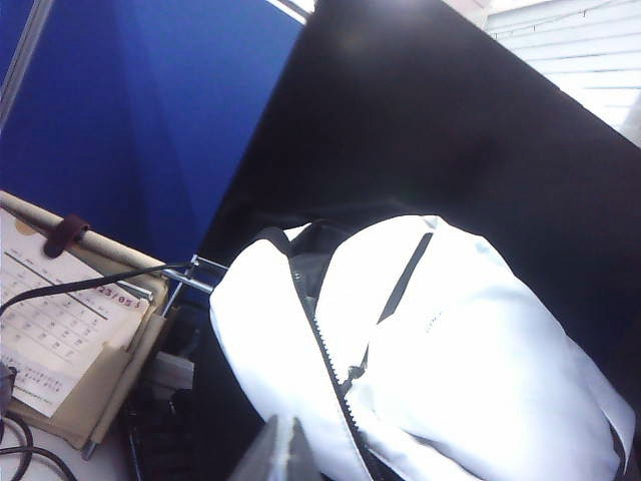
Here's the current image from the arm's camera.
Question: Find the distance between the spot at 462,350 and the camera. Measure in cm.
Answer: It's 36.5 cm away.

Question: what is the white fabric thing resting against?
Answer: it's resting against a large black surface.

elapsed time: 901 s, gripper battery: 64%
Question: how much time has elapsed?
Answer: 901 s have elapsed.

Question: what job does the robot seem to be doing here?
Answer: it looks like it's getting ready to handle the white zippered fabric item, though the exact task isn't clear.

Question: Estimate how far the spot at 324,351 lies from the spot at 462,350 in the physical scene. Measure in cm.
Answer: Somewhere around 12.3 cm.

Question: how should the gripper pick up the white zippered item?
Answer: pinch a loose fold of the fabric gently and keep clear of the zipper teeth so nothing snags.

